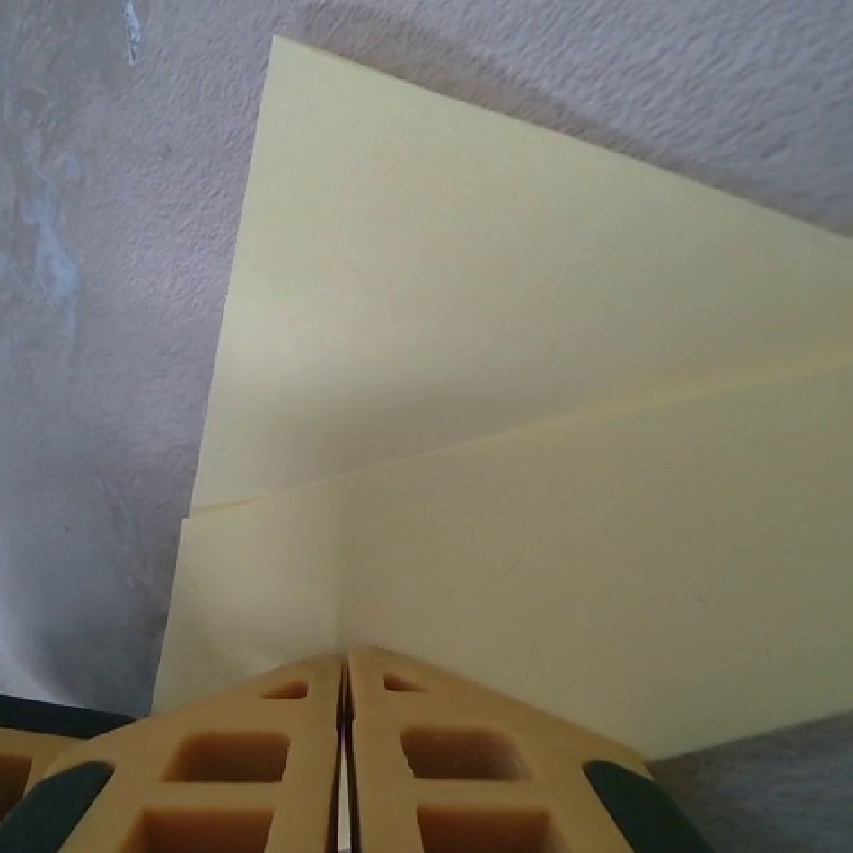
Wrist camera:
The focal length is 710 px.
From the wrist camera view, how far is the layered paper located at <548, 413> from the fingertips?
Roughly 4.9 centimetres
